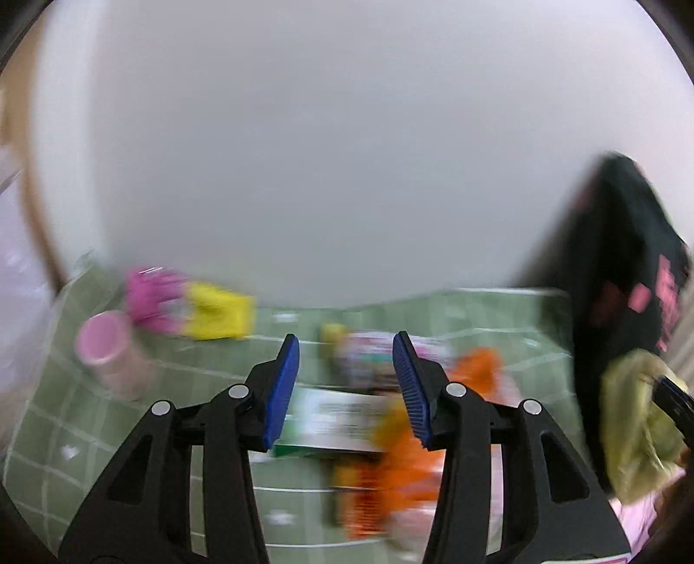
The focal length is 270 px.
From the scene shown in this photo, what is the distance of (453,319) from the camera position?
26.6cm

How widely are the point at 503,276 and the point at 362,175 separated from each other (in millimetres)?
206

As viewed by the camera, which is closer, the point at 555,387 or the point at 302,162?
the point at 302,162

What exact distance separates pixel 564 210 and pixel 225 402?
346 mm

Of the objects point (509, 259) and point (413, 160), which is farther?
point (509, 259)

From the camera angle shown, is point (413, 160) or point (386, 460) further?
point (413, 160)

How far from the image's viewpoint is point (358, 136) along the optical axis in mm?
174

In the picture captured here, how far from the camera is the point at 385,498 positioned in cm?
13.9

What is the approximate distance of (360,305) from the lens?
0.923ft

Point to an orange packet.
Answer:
[404,463]

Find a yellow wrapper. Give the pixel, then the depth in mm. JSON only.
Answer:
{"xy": [217, 316], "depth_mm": 237}

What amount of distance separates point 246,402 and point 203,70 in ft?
0.674

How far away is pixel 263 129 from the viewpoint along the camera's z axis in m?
0.163

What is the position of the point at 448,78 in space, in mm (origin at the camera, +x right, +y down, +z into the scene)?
(76, -148, 145)

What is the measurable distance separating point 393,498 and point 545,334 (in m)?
0.259

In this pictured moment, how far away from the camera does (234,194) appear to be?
192 millimetres

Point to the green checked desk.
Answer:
(78, 433)

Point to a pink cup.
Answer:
[103,342]

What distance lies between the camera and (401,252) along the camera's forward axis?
0.799 feet

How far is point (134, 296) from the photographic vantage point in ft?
0.708

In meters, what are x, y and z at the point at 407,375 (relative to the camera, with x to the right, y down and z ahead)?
(0.024, 0.037, 0.095)
